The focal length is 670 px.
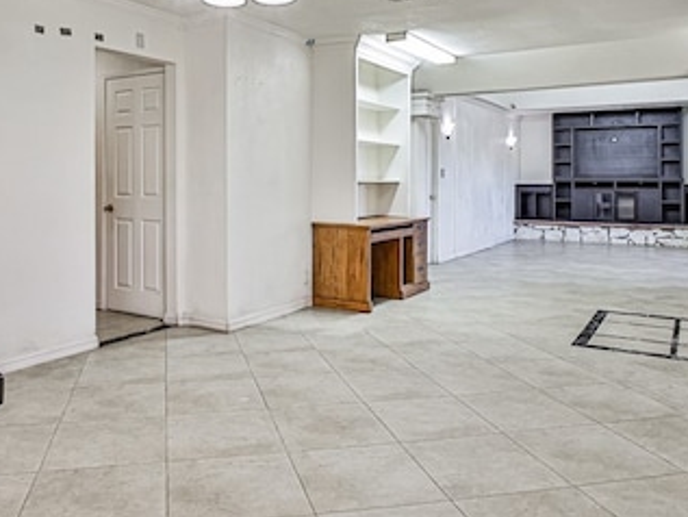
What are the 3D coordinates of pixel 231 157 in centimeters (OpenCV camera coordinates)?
(-89, -80, 511)

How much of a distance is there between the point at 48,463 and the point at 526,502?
1942 mm

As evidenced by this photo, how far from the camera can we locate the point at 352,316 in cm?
588

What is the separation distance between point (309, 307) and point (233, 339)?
1320 mm

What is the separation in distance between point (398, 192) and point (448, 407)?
3926mm

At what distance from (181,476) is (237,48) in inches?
136

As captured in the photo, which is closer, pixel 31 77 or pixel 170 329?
pixel 31 77

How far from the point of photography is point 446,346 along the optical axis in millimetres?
4958

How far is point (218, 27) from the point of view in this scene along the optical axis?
16.3 ft

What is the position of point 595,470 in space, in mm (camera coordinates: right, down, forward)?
(1026, 861, 2979)

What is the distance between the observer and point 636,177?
12.4 metres

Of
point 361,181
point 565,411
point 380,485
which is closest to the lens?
point 380,485

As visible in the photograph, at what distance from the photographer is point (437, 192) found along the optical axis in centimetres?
939

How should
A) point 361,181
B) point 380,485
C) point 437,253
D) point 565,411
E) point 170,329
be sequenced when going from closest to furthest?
point 380,485
point 565,411
point 170,329
point 361,181
point 437,253

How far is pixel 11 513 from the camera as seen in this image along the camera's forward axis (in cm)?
244

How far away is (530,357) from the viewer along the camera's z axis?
4719mm

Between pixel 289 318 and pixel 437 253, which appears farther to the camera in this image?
pixel 437 253

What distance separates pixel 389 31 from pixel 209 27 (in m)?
1.72

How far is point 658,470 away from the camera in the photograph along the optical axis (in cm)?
300

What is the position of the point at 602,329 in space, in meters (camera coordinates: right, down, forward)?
(2.03, 0.54, 5.62)

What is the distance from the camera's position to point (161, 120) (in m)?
5.23

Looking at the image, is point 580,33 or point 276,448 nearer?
point 276,448

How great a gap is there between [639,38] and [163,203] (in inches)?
189
